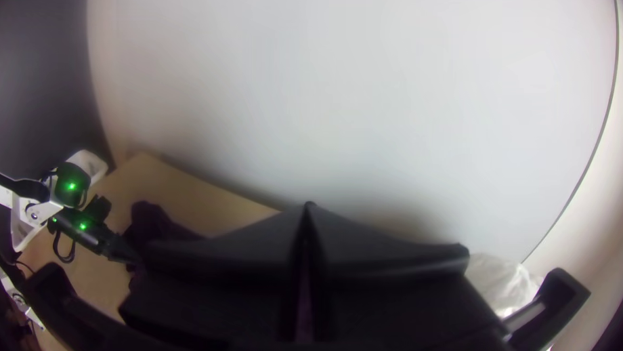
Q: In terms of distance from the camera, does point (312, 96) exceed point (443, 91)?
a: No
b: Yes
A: b
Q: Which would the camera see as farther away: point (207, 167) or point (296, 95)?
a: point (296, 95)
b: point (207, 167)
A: b
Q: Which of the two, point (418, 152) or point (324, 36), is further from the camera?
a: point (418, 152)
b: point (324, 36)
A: a
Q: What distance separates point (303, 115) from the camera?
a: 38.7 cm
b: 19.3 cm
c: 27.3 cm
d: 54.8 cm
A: d
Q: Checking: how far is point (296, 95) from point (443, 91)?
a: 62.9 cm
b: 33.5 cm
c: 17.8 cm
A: b
